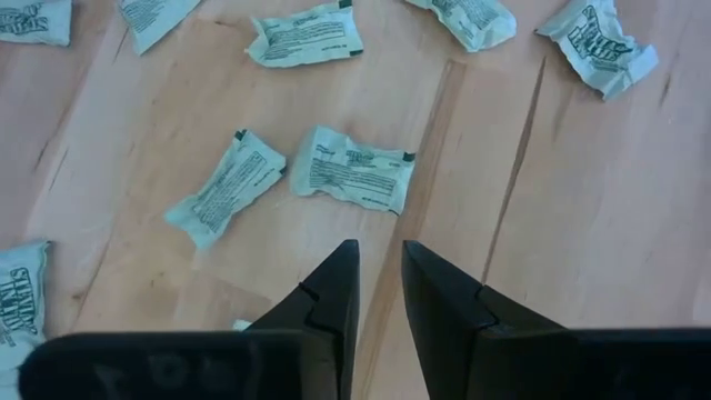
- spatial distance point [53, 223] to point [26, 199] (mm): 21
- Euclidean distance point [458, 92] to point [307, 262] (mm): 107
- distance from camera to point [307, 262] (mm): 168
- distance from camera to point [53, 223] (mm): 181
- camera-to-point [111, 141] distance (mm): 183
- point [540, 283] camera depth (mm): 158
